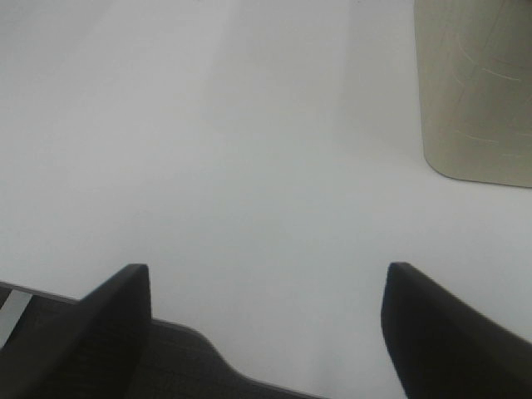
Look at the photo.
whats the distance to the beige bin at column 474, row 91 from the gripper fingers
about 28.0 centimeters
